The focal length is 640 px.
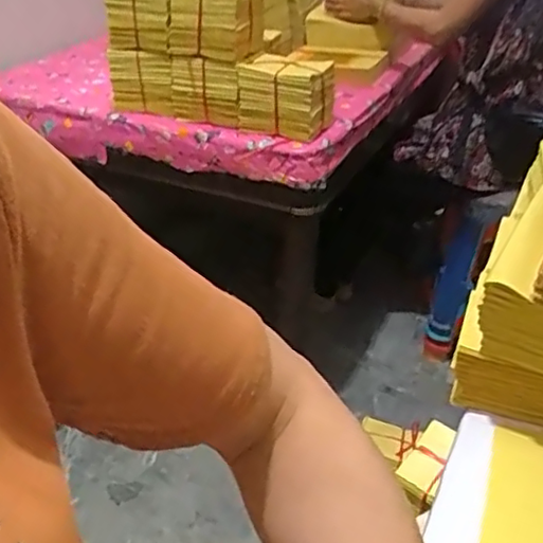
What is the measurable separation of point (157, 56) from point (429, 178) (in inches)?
38.43

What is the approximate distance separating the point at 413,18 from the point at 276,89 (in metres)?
0.485

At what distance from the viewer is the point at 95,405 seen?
9.98 inches

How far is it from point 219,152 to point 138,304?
1.173 m

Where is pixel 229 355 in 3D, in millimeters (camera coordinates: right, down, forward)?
(-18, 36, 272)

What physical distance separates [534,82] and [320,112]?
55.9cm

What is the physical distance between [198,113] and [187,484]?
0.898 meters

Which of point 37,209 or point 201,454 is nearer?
point 37,209

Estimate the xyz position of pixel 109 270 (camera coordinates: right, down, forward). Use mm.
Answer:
(-58, 0, 224)

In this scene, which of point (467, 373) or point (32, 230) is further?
point (467, 373)

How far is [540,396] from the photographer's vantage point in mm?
561

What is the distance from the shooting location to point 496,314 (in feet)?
1.735

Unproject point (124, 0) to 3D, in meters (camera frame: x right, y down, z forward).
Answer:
(-0.322, -0.592, 1.364)

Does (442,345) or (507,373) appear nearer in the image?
(507,373)

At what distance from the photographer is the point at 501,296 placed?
0.518 metres

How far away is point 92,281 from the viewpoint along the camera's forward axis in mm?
217

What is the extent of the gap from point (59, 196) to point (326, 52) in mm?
1663

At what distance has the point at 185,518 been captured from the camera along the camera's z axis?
5.189ft

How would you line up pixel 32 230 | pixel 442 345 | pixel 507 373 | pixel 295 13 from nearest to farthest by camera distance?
pixel 32 230
pixel 507 373
pixel 295 13
pixel 442 345

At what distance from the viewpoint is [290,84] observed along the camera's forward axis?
1282mm

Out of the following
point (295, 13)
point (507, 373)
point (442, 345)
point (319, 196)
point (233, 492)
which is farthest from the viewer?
point (442, 345)

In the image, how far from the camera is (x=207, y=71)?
1350mm

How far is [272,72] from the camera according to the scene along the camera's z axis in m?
1.301
